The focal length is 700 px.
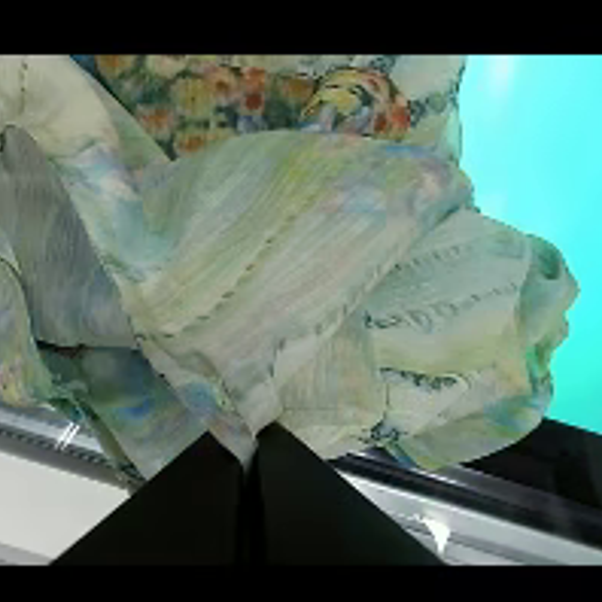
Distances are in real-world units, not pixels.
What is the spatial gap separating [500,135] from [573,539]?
8.79 inches

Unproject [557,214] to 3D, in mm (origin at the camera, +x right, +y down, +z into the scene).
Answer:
(120, -40, 343)

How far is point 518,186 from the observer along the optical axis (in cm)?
34.0

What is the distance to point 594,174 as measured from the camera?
338mm

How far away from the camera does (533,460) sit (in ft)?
1.252

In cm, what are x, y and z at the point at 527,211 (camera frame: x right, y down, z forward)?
(10.6, -4.2, 34.2)

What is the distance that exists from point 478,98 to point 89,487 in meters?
0.293

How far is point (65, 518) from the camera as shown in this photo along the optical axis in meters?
0.400

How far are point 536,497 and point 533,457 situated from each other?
2.4cm

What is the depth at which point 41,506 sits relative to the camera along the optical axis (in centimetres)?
39.8

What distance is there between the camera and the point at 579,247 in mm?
346

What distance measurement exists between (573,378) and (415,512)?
109mm

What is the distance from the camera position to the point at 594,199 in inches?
13.43

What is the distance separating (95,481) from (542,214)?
27.9cm

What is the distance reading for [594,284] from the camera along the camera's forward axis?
351 mm

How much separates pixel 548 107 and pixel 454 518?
21.4 centimetres

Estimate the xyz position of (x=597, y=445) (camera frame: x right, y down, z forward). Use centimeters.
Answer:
(15.5, 7.6, 37.7)

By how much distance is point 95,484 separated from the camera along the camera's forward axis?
39.5cm
